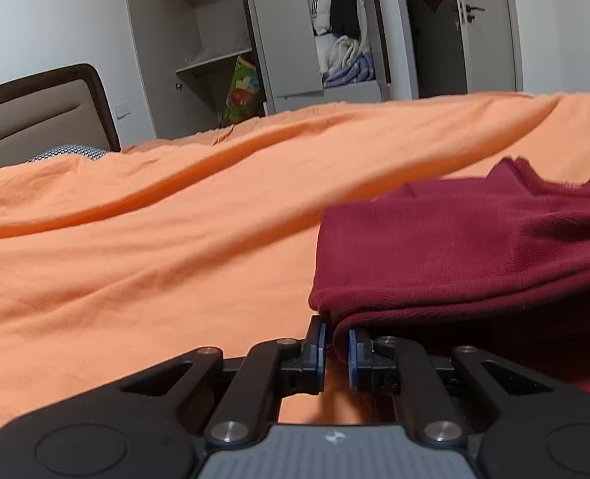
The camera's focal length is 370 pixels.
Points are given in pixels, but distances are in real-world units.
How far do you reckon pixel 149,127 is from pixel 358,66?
1.57 meters
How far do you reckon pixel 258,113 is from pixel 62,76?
1.58 meters
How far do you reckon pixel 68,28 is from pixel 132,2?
0.72 meters
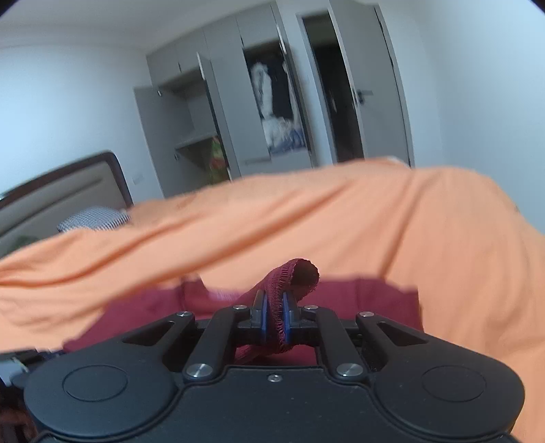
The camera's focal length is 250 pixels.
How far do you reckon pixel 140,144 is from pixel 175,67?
1.05 meters
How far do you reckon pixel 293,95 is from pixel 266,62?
0.51 meters
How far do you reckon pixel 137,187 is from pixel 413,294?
2.67 meters
